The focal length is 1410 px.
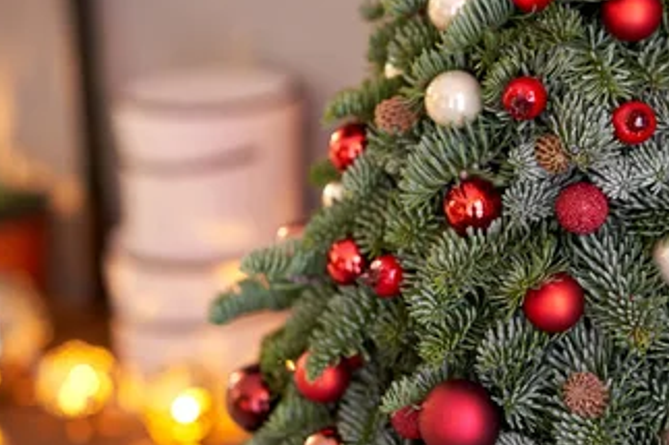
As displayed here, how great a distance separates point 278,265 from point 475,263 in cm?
16

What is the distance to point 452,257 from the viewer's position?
0.82m

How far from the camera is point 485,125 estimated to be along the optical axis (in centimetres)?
83

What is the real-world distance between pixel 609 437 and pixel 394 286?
158 mm

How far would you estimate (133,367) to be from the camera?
1592 mm

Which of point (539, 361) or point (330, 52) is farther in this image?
point (330, 52)

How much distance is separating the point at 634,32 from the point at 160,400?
842 mm

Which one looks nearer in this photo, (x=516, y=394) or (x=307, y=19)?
(x=516, y=394)

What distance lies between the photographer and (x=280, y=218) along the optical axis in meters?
1.57

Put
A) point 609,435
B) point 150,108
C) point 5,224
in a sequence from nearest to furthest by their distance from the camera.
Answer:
point 609,435
point 150,108
point 5,224

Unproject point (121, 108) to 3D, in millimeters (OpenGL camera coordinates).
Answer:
(-231, 123, -1535)

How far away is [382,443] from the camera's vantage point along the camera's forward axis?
869mm

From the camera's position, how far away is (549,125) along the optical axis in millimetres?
807

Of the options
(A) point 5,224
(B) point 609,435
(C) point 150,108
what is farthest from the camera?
(A) point 5,224

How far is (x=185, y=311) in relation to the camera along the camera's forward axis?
5.03ft

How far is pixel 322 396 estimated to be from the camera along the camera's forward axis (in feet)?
2.97

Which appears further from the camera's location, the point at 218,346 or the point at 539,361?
the point at 218,346

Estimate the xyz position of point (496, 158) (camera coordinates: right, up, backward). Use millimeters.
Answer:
(95, 38, -827)

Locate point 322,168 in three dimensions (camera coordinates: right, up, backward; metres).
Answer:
(-0.01, 0.04, -0.97)

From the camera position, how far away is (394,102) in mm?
856

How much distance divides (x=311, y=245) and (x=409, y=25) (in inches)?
6.1

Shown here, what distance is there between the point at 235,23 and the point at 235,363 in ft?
1.45

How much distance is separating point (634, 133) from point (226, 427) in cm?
85
